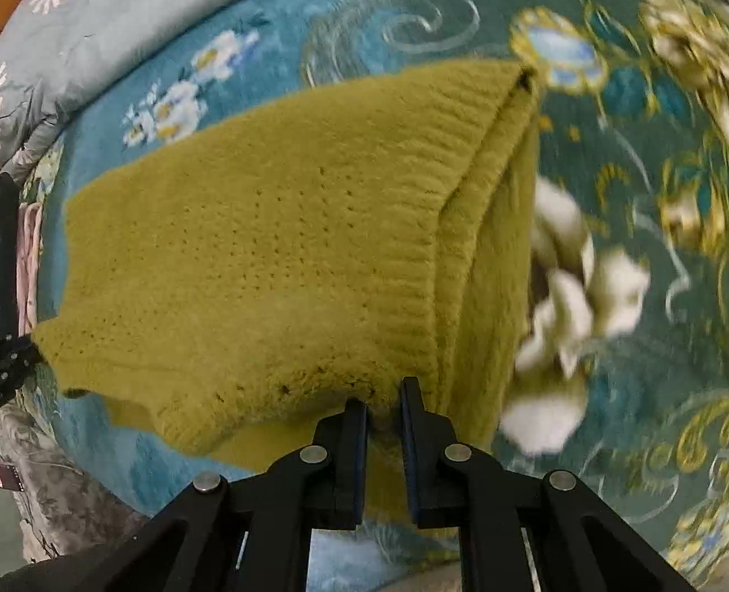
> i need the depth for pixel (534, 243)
17.5 cm
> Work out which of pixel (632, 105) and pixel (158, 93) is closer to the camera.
Pixel (632, 105)
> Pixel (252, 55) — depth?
25.8 cm
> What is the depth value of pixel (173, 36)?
31.9 cm
